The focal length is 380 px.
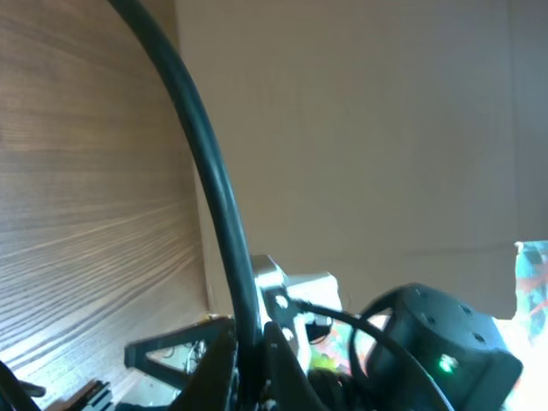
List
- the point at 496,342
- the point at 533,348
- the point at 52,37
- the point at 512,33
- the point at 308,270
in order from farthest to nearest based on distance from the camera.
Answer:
the point at 533,348
the point at 308,270
the point at 512,33
the point at 52,37
the point at 496,342

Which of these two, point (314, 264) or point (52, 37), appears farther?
point (314, 264)

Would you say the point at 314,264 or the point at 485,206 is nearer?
the point at 485,206

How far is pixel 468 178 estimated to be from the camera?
2.391 ft

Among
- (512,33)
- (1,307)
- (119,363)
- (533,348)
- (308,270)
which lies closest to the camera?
(1,307)

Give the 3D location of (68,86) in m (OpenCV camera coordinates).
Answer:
(-0.289, -0.167, 0.511)

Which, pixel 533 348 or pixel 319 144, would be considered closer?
pixel 319 144

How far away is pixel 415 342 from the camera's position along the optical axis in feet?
0.698

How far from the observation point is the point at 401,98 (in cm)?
73.2

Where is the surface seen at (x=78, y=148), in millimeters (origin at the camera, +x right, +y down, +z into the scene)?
(-281, -82, 525)

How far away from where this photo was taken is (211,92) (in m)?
0.818

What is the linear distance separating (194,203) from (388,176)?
42.3cm

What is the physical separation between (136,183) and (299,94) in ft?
1.208

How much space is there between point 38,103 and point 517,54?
76.7 cm

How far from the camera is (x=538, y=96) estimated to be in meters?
0.681

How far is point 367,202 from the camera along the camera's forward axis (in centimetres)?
77.7

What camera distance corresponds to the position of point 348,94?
2.469 ft

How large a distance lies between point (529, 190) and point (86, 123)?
0.768 meters

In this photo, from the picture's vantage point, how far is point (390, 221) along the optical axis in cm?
77.4

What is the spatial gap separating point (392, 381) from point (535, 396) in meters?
2.542

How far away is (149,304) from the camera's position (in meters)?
0.675

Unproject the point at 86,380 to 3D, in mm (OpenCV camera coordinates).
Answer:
(-268, 250, 522)

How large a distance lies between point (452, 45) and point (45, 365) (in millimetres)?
819
